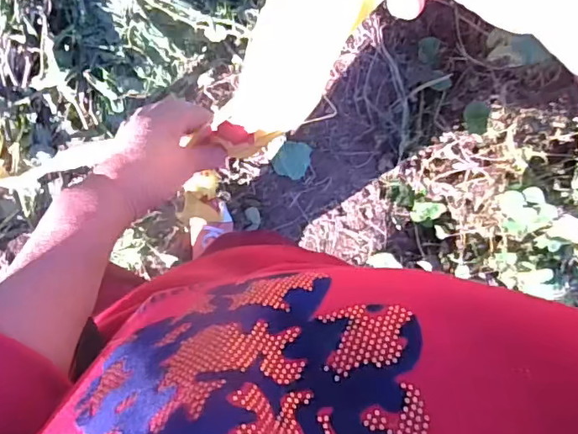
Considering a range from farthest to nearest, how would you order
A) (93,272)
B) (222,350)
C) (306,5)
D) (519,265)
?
(519,265) > (93,272) > (306,5) > (222,350)

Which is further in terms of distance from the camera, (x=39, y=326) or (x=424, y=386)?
(x=39, y=326)

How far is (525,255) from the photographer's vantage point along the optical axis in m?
1.19

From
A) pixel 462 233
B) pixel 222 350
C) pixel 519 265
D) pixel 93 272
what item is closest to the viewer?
pixel 222 350

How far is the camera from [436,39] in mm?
1234

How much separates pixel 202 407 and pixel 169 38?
3.566 ft

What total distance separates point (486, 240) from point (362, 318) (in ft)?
3.83

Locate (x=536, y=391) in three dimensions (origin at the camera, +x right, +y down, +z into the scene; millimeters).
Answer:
(84, 59, 201)

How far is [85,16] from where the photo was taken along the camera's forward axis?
1.08 meters

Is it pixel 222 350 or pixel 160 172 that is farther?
pixel 160 172

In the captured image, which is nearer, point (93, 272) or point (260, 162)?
point (93, 272)

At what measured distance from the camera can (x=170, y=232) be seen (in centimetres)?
117.8

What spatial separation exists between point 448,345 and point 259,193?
3.443 ft

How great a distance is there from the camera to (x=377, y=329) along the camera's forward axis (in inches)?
8.88

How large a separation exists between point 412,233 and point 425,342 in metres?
1.15

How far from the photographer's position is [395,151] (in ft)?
4.13

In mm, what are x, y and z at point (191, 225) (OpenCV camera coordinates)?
(-228, 18, 1189)

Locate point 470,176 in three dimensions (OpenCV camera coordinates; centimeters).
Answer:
(39.3, -9.5, 122.5)

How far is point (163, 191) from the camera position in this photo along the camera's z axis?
15.98 inches

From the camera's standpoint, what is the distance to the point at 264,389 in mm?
203

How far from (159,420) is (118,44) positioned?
1.08m

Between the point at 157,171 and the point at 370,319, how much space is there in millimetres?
230

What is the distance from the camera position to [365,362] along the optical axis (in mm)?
216
